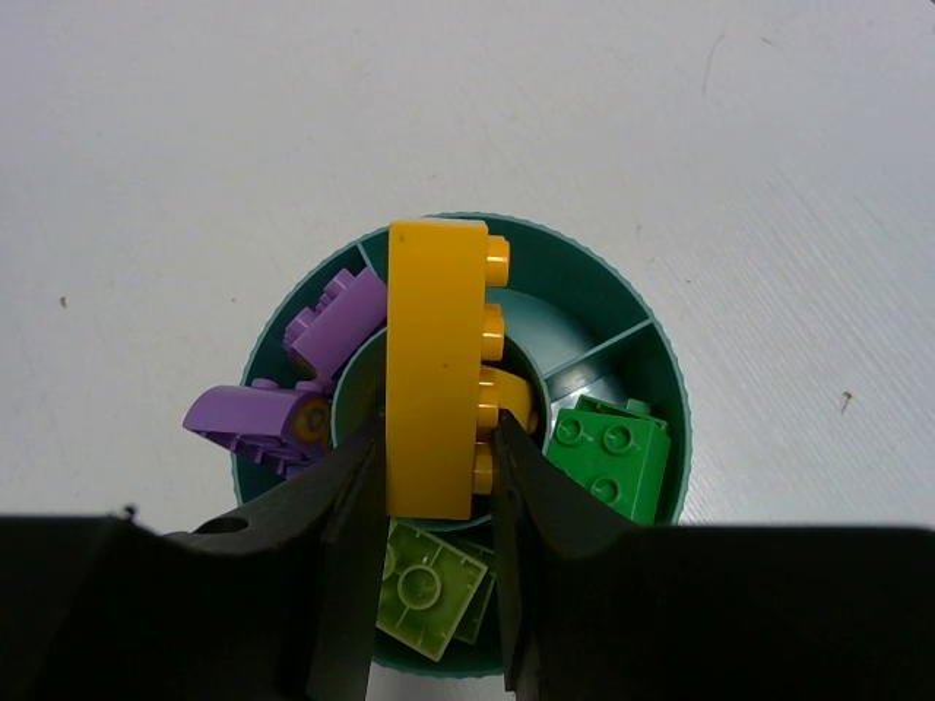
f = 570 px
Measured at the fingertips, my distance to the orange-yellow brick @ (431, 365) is 3.6 cm.
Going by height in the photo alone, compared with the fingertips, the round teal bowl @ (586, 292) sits higher.
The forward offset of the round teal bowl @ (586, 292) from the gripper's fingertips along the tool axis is 7.1 cm.
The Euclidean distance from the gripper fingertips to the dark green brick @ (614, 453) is 5.2 cm.
